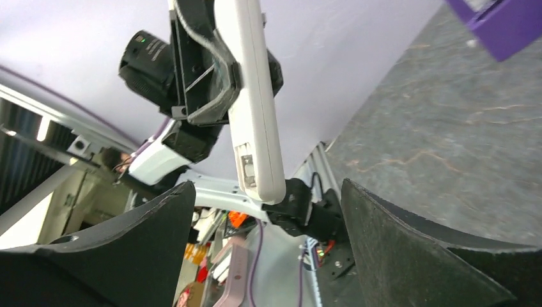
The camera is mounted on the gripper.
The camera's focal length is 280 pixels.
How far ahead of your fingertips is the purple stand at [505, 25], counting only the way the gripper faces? 10.7 in
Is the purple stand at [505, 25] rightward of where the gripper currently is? yes
